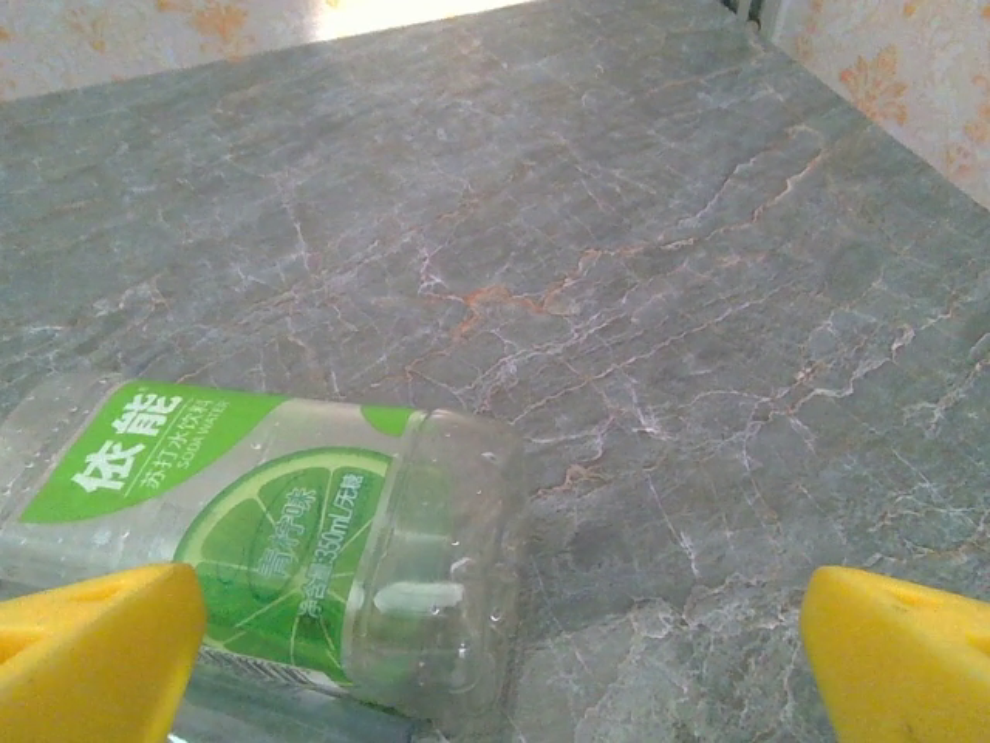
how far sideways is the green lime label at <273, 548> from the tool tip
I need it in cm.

left: 4.3 cm

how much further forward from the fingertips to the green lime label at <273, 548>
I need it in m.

about 0.018 m

